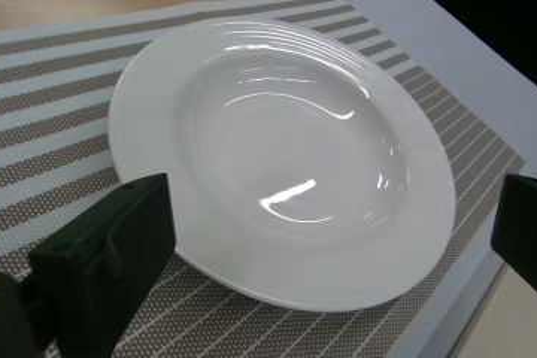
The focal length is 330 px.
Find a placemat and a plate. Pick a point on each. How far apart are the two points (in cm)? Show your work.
Placemat: pixel (52, 66), depth ≈ 20.5 cm
Plate: pixel (288, 137), depth ≈ 23.0 cm
Offset in the image plane ≈ 15.6 cm
Depth offset = 23.0 − 20.5 = 2.5 cm
Distance = √(offset in the image plane² + depth offset²) = √(15.6² + 2.5²) = 15.8 cm
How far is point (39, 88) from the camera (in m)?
0.19
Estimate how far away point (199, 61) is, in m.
0.21
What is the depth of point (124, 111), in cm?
16.3
